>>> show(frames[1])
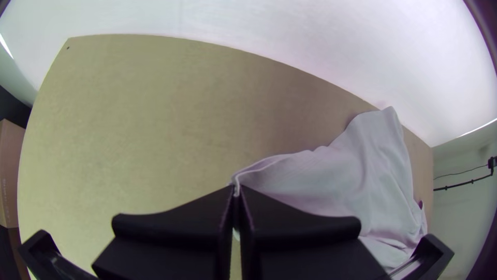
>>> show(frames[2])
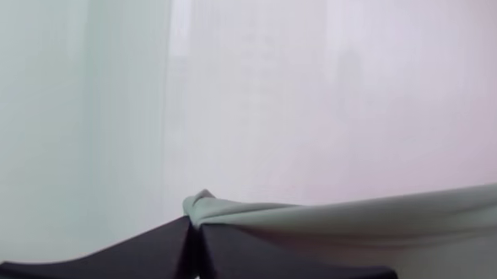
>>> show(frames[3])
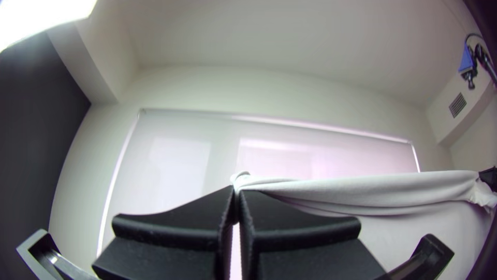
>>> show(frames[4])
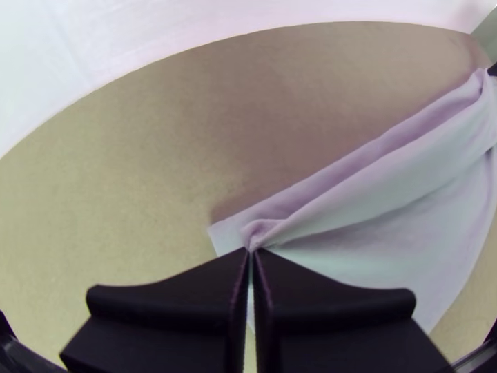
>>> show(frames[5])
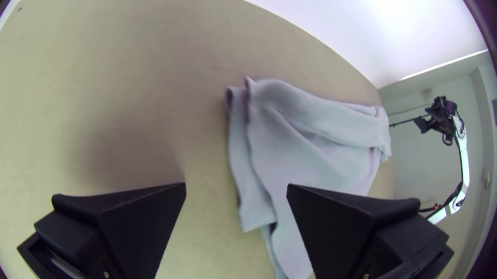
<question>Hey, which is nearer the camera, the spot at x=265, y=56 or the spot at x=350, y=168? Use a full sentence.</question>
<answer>Of the spot at x=265, y=56 and the spot at x=350, y=168, the camera is closer to the spot at x=265, y=56.</answer>
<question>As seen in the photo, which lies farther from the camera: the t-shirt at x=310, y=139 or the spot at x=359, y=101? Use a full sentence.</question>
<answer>When the t-shirt at x=310, y=139 and the spot at x=359, y=101 are compared by camera distance, the farther is the spot at x=359, y=101.</answer>
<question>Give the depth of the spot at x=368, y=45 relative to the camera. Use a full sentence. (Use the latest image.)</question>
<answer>The spot at x=368, y=45 appears at a camera distance of 379 mm.</answer>
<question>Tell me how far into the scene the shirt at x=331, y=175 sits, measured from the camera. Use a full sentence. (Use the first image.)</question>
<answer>Measured from the camera, the shirt at x=331, y=175 is 213 mm away.</answer>
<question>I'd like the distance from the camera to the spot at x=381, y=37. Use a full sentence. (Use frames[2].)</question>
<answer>The distance from the camera to the spot at x=381, y=37 is 416 mm.</answer>
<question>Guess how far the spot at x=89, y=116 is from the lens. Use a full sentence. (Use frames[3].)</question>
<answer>The estimated depth of the spot at x=89, y=116 from the camera is 1105 mm.</answer>
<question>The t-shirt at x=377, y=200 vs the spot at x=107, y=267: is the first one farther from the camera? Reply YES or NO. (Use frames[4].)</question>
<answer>YES</answer>
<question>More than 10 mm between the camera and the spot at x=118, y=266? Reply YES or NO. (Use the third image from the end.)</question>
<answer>YES</answer>
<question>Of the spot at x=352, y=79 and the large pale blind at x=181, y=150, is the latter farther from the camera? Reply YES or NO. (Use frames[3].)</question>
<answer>NO</answer>
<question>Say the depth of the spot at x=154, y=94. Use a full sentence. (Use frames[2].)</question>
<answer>The distance between the lens and the spot at x=154, y=94 is 394 mm.</answer>
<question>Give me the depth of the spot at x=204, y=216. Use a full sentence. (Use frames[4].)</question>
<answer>The spot at x=204, y=216 has a depth from the camera of 168 mm.</answer>
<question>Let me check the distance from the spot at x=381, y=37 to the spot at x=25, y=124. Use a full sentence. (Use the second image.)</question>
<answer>The actual distance between the spot at x=381, y=37 and the spot at x=25, y=124 is close to 594 mm.</answer>
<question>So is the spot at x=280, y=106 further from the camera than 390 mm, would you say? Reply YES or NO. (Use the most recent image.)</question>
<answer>NO</answer>
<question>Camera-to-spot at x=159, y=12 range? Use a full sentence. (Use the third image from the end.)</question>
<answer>Along the camera's viewing axis, the spot at x=159, y=12 is 857 mm out.</answer>
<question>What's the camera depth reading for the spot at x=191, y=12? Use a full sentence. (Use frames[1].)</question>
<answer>The spot at x=191, y=12 sits 197 mm from the camera.</answer>
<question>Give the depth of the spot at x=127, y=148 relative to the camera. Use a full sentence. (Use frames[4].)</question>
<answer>The z-distance from the camera to the spot at x=127, y=148 is 173 mm.</answer>
